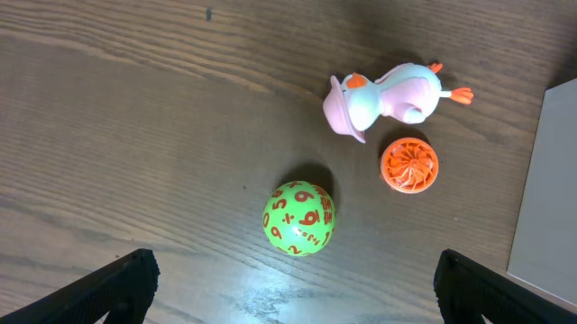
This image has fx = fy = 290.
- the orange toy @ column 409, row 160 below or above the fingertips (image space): Above
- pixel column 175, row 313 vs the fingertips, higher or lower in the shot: Lower
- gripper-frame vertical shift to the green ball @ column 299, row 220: 0.07 m down
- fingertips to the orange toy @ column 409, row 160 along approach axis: 0.17 m
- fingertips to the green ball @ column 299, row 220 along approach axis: 0.12 m
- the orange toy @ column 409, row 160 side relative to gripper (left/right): Right
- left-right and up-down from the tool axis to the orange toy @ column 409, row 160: 0.11 m right and 0.05 m down
